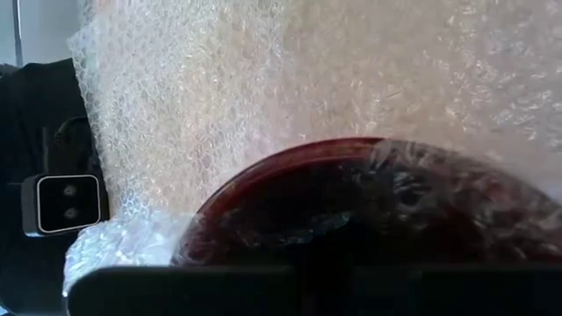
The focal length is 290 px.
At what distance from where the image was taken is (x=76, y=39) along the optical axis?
240 millimetres

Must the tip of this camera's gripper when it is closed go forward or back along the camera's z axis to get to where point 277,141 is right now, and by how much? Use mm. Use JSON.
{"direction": "forward", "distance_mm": 45}

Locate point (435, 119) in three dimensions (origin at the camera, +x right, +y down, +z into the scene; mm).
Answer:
(67, -17, 122)

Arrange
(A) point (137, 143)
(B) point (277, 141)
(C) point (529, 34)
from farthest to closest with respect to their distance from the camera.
(A) point (137, 143)
(B) point (277, 141)
(C) point (529, 34)

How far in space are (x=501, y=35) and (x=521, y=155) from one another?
4.8cm

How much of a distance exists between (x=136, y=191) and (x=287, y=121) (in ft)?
0.433

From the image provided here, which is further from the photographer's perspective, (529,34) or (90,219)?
(90,219)

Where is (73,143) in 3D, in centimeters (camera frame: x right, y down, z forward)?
(-17.5, -1.3, 23.8)

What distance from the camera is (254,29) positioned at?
15.9cm

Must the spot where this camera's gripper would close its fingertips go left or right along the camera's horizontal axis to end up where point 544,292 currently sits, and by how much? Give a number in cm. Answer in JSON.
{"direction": "right", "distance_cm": 2.2}

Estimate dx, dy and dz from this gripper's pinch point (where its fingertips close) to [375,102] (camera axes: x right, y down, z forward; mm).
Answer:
(34, -45, 24)

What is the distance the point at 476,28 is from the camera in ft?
0.380

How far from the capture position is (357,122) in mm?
136

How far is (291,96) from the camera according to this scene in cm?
15.1

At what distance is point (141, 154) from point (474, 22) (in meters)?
0.208

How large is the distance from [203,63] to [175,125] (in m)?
0.045

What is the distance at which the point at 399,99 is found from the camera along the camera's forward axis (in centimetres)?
12.9

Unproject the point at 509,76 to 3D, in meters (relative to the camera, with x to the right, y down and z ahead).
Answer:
(0.090, -0.032, 0.111)

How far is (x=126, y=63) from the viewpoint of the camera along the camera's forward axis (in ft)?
0.693

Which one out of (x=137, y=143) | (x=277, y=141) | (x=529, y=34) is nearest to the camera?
(x=529, y=34)

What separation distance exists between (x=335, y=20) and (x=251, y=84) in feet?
0.181

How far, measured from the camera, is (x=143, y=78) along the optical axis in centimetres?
20.3

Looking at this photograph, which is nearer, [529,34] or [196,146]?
[529,34]

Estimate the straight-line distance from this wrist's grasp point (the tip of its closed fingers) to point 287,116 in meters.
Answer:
0.060

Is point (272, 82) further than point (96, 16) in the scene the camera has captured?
No

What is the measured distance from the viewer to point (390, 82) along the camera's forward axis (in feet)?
0.429

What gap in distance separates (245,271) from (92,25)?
27.4 cm
